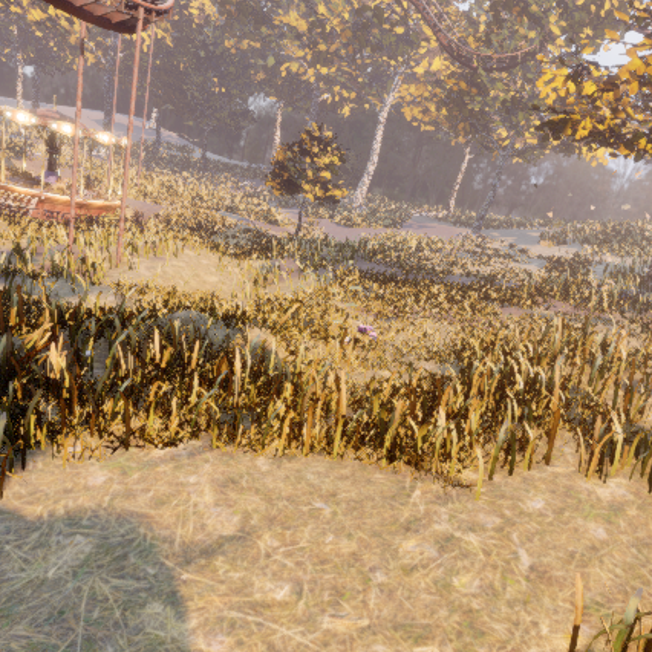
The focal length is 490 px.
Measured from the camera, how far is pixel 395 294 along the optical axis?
65.9 feet

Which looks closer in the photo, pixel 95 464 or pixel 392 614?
pixel 392 614

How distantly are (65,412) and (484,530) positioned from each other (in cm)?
638

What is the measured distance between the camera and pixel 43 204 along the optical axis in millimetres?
27989

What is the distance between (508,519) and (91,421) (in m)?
6.57

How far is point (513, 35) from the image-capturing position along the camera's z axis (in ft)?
132

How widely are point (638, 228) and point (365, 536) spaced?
4539 cm

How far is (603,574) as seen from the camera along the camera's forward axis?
19.0 ft

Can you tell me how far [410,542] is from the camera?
247 inches

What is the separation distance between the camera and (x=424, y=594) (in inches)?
213

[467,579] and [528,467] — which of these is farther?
[528,467]

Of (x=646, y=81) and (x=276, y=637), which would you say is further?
(x=646, y=81)

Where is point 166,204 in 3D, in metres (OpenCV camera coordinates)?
(-11.64, -8.75, 37.27)

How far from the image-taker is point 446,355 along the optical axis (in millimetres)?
14039

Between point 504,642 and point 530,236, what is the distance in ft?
153

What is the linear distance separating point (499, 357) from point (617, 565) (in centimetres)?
780

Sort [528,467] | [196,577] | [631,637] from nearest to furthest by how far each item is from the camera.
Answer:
[631,637]
[196,577]
[528,467]

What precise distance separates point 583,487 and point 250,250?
22.7m

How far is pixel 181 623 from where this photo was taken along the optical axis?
16.1ft

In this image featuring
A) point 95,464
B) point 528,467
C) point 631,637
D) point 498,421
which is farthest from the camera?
point 498,421

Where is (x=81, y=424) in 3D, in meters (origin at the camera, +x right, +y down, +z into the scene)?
(-4.00, 1.66, 8.13)

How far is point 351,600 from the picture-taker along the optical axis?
17.4 ft

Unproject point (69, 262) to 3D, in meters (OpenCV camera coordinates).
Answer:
(-10.16, -2.43, 20.22)
